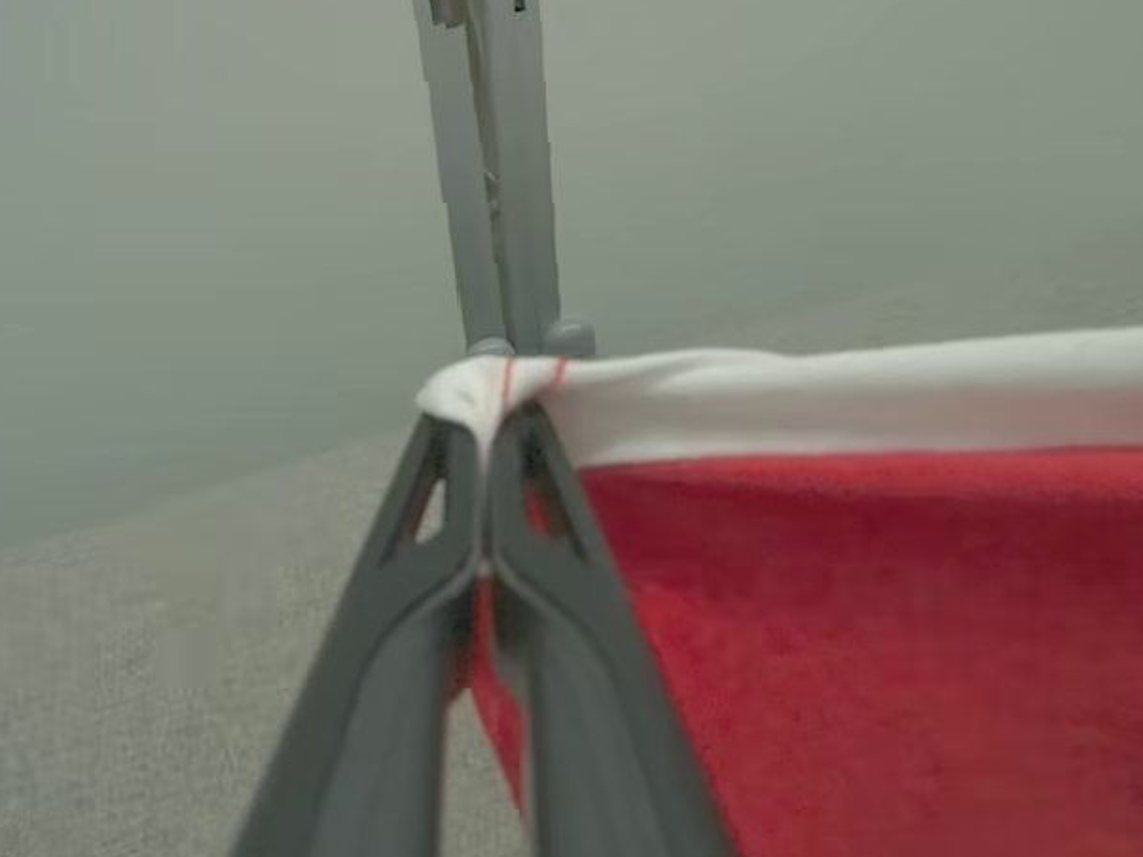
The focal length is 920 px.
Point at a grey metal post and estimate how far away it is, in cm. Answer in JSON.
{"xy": [488, 14], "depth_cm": 56.9}
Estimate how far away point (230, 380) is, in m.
0.624
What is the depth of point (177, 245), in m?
0.570
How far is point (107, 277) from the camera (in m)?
0.564
